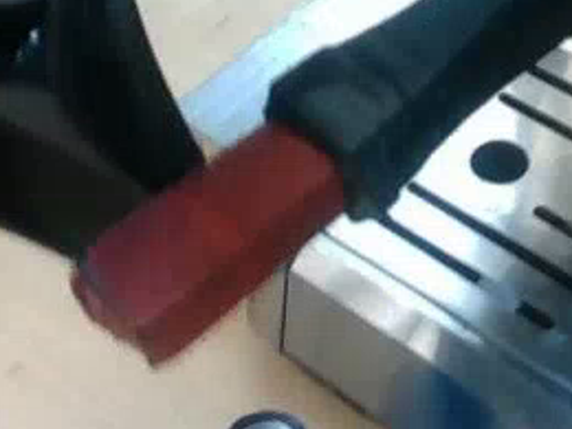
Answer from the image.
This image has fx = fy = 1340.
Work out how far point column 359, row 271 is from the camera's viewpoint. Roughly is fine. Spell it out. forty-one centimetres
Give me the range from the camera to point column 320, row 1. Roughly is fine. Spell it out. forty-nine centimetres
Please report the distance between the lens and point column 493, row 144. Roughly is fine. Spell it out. forty-three centimetres
